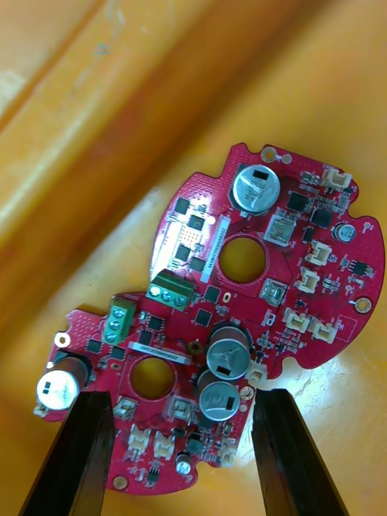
check: width of the green terminal block @ column 165, row 287 < 0.032 meters? True or false?
Answer:
True.
what depth is the green terminal block @ column 165, row 287 at
(in meters) Roughly is fine. Leave out the unit.
Answer:
0.12
Give the depth of the red circuit board @ column 175, row 332 relative to the camera. (in meters) Roughly is fine. Leave out the unit.
Answer:
0.14
